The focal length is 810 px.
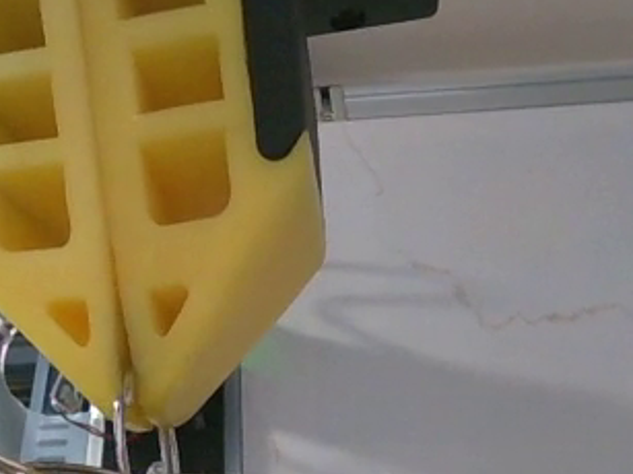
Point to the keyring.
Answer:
[124,458]

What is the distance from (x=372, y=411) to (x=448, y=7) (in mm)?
378

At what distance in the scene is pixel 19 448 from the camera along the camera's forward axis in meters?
0.445

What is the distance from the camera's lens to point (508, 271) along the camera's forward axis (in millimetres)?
540

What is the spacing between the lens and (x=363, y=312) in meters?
0.517

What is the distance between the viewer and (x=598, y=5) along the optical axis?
28.27 inches

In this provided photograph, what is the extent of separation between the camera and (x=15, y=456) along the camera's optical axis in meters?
0.442

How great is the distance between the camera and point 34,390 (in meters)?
0.470

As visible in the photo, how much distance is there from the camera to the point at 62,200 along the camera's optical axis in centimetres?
9.9

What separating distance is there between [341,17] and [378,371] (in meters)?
0.354

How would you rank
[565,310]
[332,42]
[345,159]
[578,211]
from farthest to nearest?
1. [332,42]
2. [345,159]
3. [578,211]
4. [565,310]

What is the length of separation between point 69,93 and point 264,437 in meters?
0.384

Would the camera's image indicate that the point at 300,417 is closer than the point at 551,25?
Yes

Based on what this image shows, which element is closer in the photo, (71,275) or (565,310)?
(71,275)

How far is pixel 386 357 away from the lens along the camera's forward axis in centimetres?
49.3

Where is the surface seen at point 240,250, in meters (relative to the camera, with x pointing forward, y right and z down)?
(0.094, -0.009, 0.002)

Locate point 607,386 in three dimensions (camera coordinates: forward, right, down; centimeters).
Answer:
(48.2, 16.6, 8.7)

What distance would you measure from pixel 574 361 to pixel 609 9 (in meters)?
0.359
